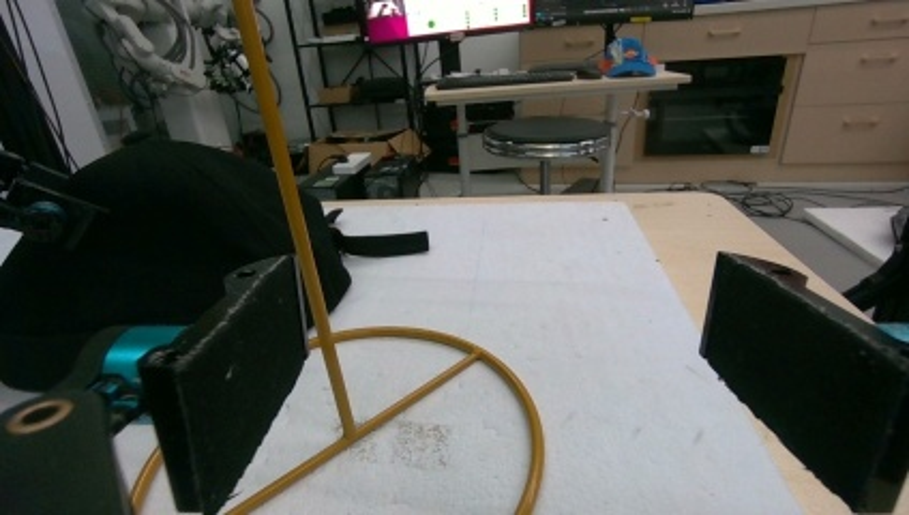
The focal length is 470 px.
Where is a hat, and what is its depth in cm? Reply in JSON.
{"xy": [629, 61], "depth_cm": 142.0}
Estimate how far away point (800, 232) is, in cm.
171.3
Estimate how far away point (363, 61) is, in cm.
323.8
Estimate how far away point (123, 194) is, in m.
0.238
